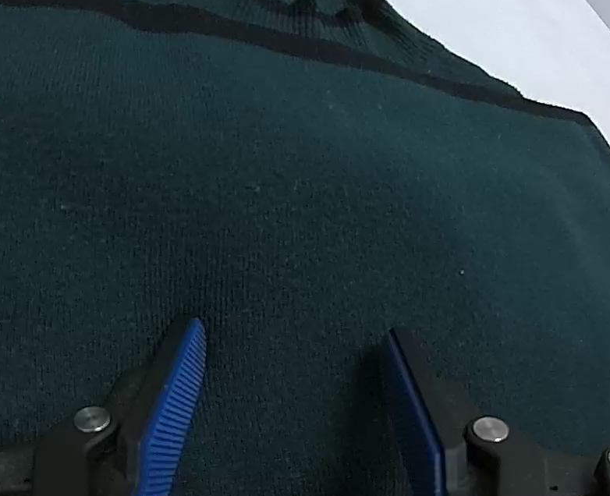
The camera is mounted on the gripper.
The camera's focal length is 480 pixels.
Question: Which has the larger distance to the camera, the spot at pixel 506,155 or the spot at pixel 361,218?
Answer: the spot at pixel 506,155

Question: Which has the larger distance to the camera, the spot at pixel 596,392 or the spot at pixel 152,320?
Answer: the spot at pixel 596,392

Question: Which has the larger distance to the camera, the spot at pixel 12,446 or the spot at pixel 381,129?
Answer: the spot at pixel 381,129

Question: What's the camera's distance to the spot at pixel 391,468? [cm]
Answer: 11.9 centimeters

